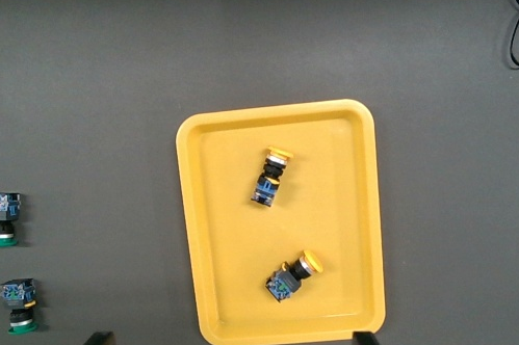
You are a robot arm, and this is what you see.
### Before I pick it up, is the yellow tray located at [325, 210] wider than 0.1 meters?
yes

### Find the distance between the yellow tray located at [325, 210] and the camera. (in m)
roughly 0.578 meters

